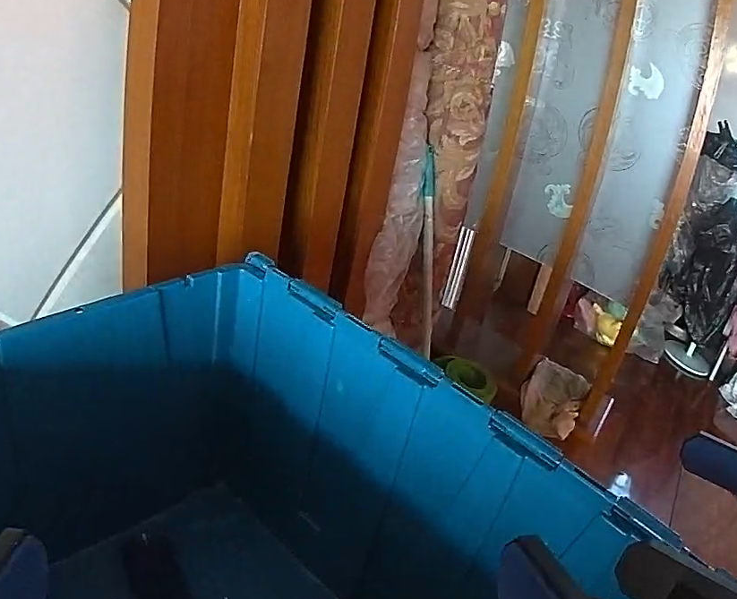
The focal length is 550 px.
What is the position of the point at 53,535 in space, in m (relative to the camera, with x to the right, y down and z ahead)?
(-0.331, 0.248, 0.477)

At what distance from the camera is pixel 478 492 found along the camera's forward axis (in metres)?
0.425

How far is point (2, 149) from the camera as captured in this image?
20.39 inches

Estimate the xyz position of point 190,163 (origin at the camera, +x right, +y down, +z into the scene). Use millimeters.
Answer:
(-211, -171, 637)

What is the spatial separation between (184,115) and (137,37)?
11.1 centimetres

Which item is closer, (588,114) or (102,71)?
(102,71)

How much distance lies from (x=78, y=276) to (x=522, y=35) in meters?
1.084

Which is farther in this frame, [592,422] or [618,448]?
[618,448]

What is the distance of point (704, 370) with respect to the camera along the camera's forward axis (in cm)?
311.8

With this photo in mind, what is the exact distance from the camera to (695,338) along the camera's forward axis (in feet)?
10.487

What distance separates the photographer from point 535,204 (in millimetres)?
1340

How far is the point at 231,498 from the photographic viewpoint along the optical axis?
0.643 m

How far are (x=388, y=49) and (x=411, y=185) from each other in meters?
0.299

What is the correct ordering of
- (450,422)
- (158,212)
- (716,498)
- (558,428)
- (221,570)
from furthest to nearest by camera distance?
(716,498), (558,428), (158,212), (221,570), (450,422)

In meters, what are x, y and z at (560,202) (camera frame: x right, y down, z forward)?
(0.476, -0.246, 1.296)

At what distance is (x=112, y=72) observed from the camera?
60.3 centimetres

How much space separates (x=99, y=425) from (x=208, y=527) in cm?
20.0

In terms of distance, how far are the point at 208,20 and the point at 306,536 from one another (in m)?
0.604

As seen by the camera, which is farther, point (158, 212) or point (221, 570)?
point (158, 212)

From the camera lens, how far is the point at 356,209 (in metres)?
0.932

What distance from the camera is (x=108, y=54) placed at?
1.927 ft

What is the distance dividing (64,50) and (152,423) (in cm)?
45.5

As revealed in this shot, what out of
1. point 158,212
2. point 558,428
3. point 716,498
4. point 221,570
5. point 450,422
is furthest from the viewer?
point 716,498
